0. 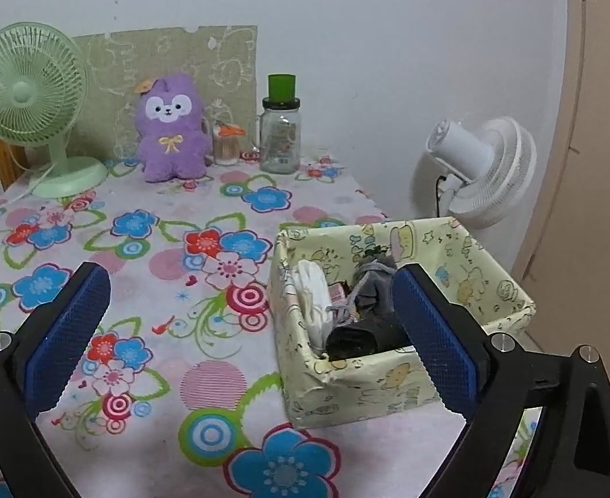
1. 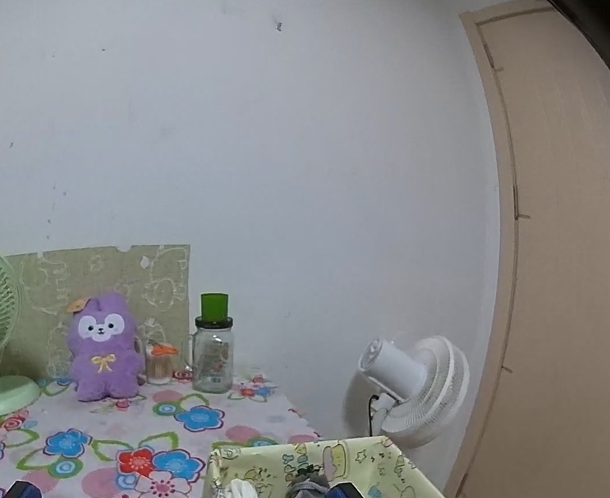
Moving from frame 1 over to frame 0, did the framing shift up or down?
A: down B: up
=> A
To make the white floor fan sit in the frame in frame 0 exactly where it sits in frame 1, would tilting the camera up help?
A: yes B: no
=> A
